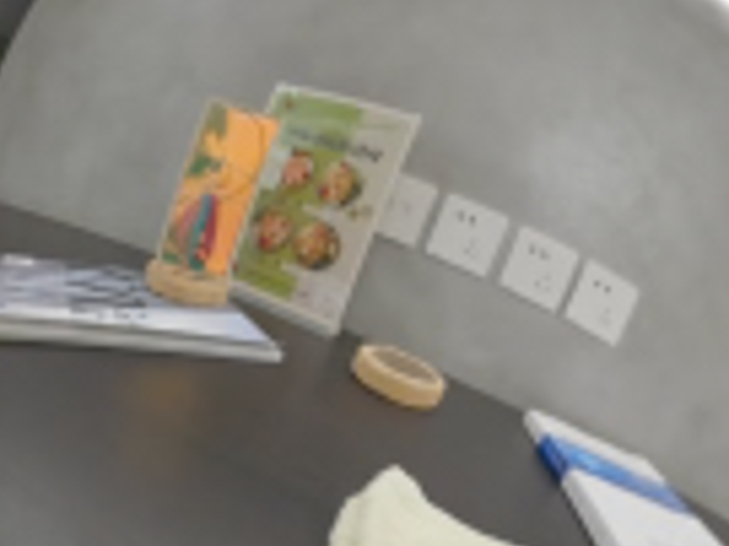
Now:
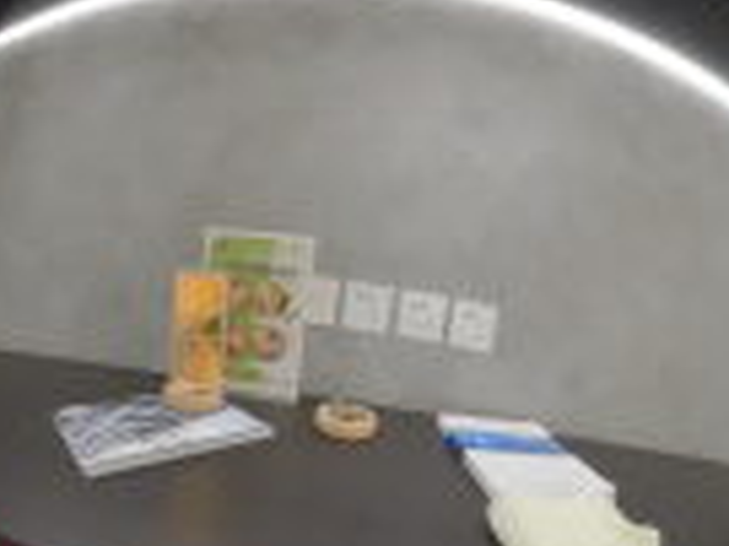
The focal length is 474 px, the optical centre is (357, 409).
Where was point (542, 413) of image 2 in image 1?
[655, 451]
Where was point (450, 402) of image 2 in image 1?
[544, 400]
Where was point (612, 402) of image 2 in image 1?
out of view
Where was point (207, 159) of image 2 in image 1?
[304, 16]
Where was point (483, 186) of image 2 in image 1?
[646, 132]
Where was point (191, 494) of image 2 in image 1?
[86, 400]
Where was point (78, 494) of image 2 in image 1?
out of view
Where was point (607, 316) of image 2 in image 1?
out of view
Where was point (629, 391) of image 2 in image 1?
out of view
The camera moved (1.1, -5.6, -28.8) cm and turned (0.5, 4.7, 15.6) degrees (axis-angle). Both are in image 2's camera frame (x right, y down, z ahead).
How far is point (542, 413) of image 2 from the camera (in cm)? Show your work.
Same point in image 1: (655, 451)
Lens distortion: too large to triangulate
Depth ≈ 93.0 cm
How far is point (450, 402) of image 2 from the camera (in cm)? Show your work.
Same point in image 1: (544, 400)
Lens distortion: too large to triangulate
Depth ≈ 93.3 cm
